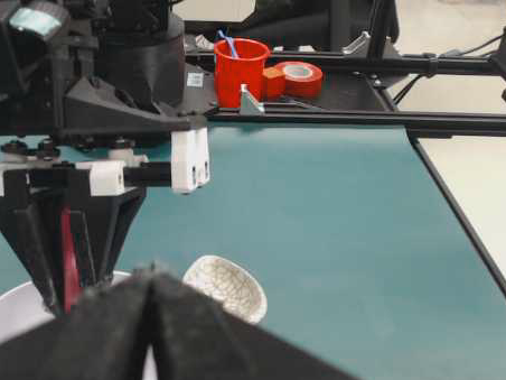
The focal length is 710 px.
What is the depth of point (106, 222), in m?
0.325
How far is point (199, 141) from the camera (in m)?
0.323
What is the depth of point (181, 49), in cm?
73.0
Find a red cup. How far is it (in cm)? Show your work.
Pixel: (241, 70)
Opposite edges: (215, 72), (262, 72)
Apparent span = 262 - 215 = 47 px
Physical span: about 5.4 cm
Distance = focal length * physical span / apparent span = 710 * 5.4 / 47 = 81.6 cm
